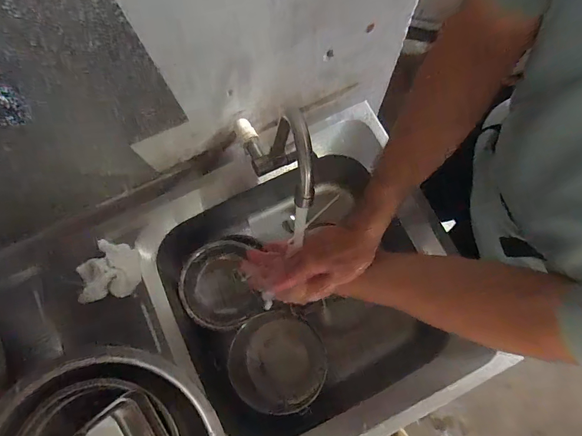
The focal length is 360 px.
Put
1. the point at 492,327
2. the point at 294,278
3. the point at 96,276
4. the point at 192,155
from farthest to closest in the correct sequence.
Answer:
1. the point at 192,155
2. the point at 96,276
3. the point at 294,278
4. the point at 492,327

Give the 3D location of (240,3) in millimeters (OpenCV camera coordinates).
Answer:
(-55, -231, 390)

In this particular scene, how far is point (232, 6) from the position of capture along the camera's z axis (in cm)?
38.8

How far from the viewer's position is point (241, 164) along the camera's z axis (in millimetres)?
646

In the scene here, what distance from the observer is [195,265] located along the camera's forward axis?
708mm

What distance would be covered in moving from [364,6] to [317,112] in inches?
8.73

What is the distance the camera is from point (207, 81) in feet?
1.549

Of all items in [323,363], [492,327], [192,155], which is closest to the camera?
[492,327]

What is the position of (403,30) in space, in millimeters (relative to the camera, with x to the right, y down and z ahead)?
(183, -305, 591)

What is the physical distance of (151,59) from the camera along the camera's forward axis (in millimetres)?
397

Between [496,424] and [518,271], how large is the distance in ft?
4.166

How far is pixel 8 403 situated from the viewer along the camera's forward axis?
472 millimetres

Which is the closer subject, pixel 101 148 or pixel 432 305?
pixel 432 305

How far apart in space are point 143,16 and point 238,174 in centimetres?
32.9

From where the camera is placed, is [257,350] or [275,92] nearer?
[275,92]

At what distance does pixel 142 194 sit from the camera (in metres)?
0.664

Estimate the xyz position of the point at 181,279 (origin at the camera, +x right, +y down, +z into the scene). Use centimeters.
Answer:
(-20.4, 11.5, 67.8)

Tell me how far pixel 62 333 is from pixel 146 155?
1.126ft

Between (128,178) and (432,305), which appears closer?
(432,305)

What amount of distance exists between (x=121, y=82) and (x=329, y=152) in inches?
15.02

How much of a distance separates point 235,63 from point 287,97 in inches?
5.53

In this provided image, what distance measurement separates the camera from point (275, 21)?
0.438 meters

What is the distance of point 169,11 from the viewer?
35.5 centimetres
